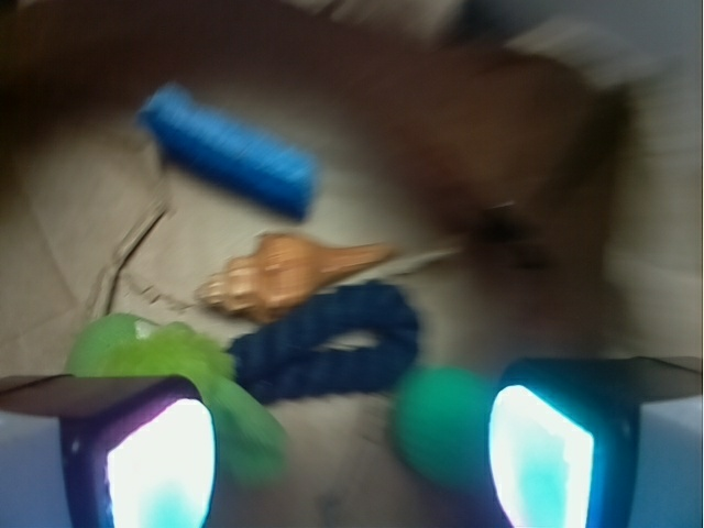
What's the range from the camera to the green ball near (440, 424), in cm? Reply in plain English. The green ball near (440, 424) lies at roughly 12.3 cm from the camera.
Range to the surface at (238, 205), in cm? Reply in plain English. From the viewpoint of this photo, the surface at (238, 205) is 16.6 cm away.
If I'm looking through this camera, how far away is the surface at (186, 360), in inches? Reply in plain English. The surface at (186, 360) sits 4.0 in from the camera.
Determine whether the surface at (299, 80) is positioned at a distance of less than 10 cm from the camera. no
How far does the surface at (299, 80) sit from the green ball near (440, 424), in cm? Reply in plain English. The distance separating the green ball near (440, 424) and the surface at (299, 80) is roughly 16.0 cm.
